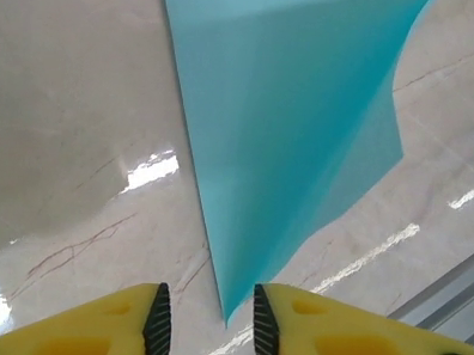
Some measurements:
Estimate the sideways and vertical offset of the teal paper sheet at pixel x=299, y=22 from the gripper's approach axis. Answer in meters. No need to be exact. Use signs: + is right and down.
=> (0.03, -0.04)
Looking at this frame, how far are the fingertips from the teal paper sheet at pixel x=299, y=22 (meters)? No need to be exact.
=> 0.09
